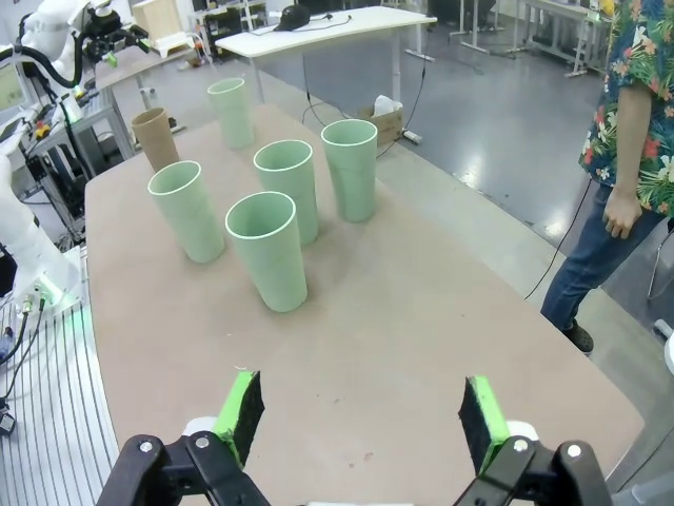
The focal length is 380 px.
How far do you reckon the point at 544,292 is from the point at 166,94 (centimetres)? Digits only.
467
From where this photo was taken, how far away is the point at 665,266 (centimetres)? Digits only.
162
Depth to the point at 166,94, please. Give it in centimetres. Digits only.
417
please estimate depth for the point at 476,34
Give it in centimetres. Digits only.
414
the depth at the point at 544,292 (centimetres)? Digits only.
161
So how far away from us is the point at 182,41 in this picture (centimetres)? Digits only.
189
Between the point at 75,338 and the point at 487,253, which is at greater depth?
point at 487,253
